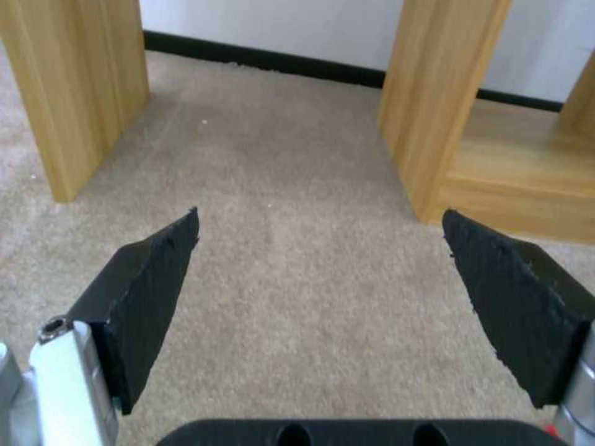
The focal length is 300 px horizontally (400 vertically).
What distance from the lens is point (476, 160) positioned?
2.039 feet

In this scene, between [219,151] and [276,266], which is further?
[219,151]

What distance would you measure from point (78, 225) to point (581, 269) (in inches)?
36.56

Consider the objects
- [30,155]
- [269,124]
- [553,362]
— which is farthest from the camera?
[269,124]

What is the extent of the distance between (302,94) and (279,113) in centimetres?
14.6

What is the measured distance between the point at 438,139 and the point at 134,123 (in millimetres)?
666

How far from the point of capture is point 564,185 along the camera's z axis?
1.996ft

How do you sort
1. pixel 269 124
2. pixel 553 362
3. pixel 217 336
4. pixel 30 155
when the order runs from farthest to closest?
1. pixel 269 124
2. pixel 30 155
3. pixel 217 336
4. pixel 553 362

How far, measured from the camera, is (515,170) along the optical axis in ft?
2.017

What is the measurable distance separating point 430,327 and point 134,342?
1.491ft

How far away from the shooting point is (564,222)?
2.031 feet

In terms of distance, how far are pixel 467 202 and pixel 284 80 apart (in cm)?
66.1

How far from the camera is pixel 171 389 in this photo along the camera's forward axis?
1.129 ft

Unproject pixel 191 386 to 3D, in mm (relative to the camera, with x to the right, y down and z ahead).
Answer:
(-124, 146, 349)

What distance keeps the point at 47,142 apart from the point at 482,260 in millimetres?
577

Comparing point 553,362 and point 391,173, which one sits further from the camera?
point 391,173

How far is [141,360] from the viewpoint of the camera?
8.0 centimetres

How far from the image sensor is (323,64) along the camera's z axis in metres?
1.052

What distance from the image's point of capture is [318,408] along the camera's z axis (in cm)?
35.6

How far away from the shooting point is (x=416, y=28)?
0.654 m

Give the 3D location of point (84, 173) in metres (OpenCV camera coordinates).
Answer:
(-0.386, -0.064, 0.540)

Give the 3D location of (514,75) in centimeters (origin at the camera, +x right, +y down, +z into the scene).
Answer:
(78.9, -39.7, 108.8)
